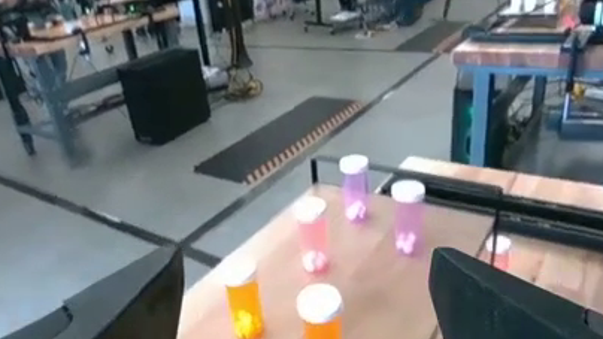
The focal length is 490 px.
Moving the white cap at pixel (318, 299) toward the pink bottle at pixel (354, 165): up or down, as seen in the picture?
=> Up
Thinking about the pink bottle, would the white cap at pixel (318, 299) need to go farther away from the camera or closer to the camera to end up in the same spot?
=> Farther
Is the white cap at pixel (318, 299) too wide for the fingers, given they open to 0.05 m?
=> No
